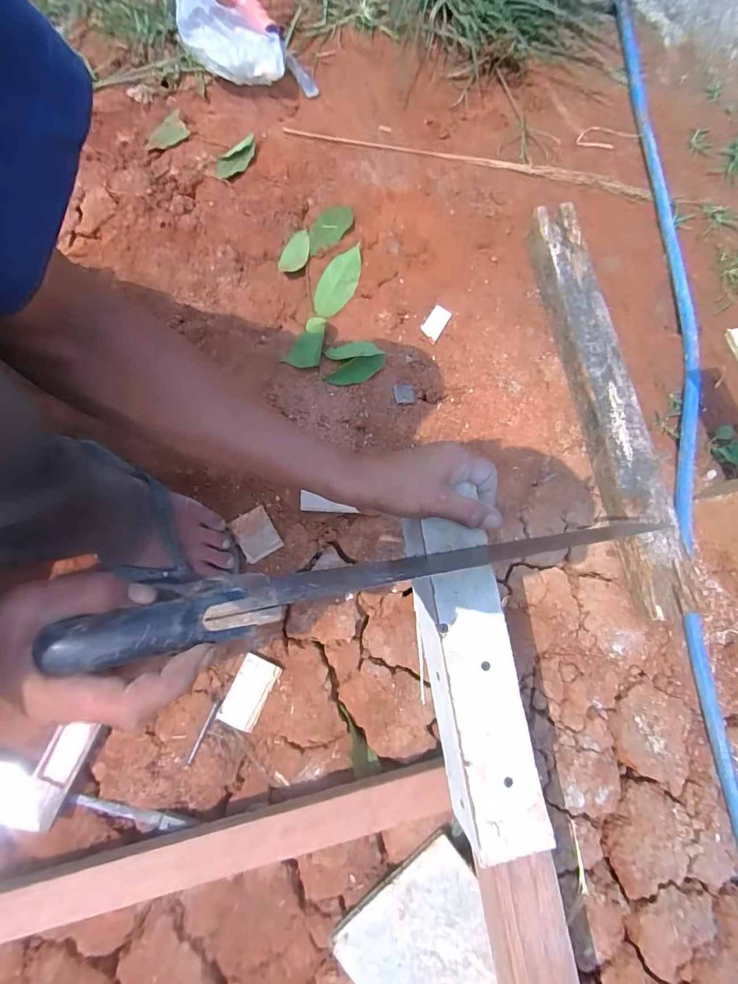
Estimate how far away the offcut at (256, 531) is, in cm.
56.0
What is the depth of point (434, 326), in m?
0.638
